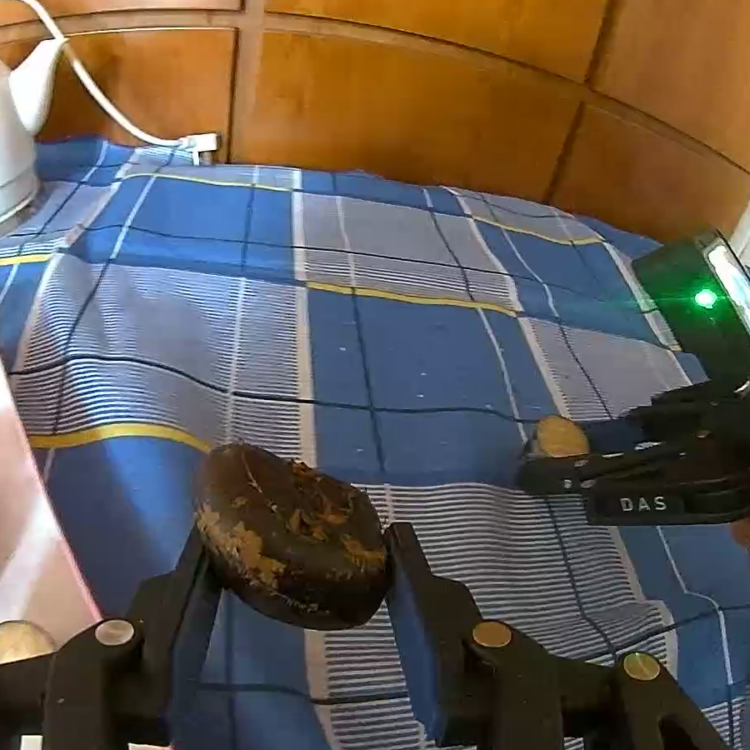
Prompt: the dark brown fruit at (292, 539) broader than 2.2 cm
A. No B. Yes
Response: B

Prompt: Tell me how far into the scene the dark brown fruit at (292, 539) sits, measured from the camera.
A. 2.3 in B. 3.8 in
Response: B

